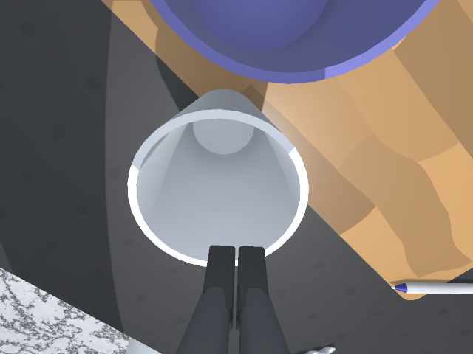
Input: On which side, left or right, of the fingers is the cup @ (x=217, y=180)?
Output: left
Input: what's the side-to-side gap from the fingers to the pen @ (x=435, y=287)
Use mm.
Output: right 169 mm
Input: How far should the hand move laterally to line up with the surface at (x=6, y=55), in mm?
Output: left 140 mm
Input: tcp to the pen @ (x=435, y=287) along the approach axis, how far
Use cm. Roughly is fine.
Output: 12 cm
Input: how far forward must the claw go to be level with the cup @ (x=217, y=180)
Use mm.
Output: 78 mm
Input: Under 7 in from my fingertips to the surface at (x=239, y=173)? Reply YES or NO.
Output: YES
